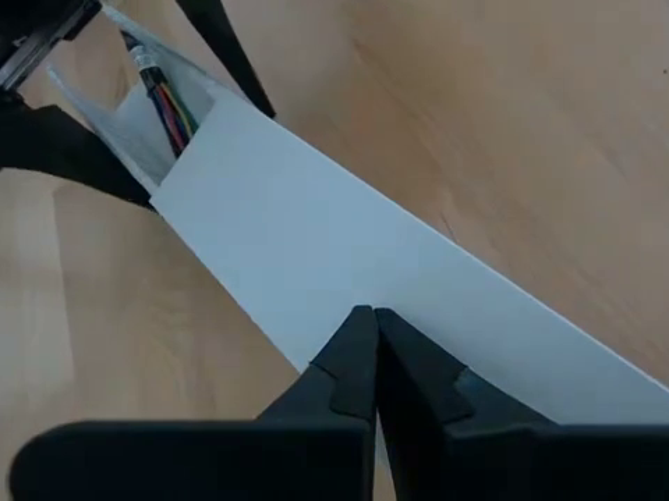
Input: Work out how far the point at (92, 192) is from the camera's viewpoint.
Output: 0.265 metres, roughly.
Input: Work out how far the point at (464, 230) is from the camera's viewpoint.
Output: 0.149 metres, roughly.
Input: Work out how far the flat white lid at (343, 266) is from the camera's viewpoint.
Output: 0.118 metres, roughly.
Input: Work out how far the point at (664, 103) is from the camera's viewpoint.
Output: 0.130 metres, roughly.
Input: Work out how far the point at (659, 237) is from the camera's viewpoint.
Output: 0.122 metres, roughly.
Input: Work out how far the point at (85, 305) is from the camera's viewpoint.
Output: 0.239 metres, roughly.
